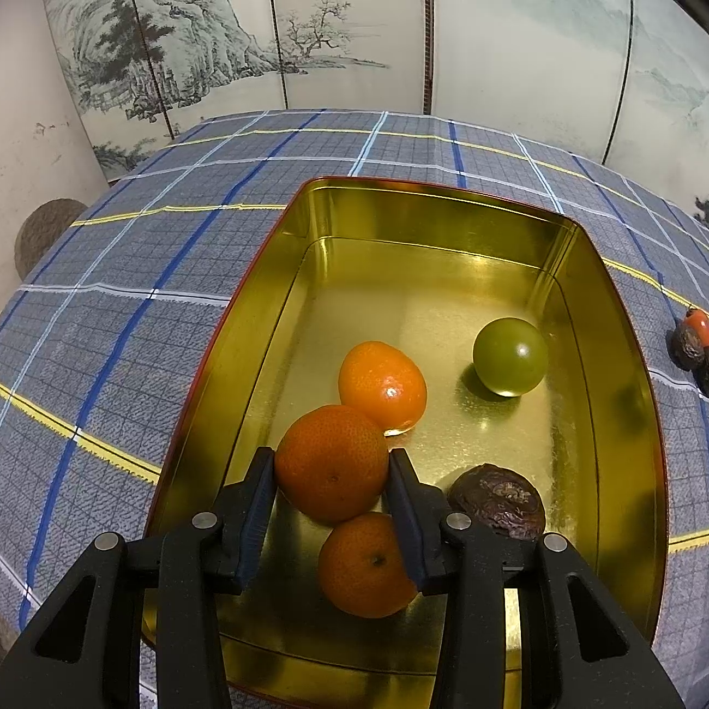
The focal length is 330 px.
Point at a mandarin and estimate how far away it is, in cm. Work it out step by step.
Position in the image: (332, 456)
Opposite edges: (287, 430), (378, 495)
Size in pixels = √((378 − 287)² + (495 − 430)²) = 112 px
Physical size ≈ 3.8 cm
Distance = focal length × physical size ÷ size in pixels = 330 × 3.8 ÷ 112 = 11.2 cm
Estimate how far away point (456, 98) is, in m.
0.559
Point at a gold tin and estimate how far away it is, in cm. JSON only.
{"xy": [410, 266], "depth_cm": 19.6}
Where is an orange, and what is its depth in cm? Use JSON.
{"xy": [362, 574], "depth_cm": 8.9}
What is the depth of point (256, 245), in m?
0.224
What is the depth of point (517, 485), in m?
0.104
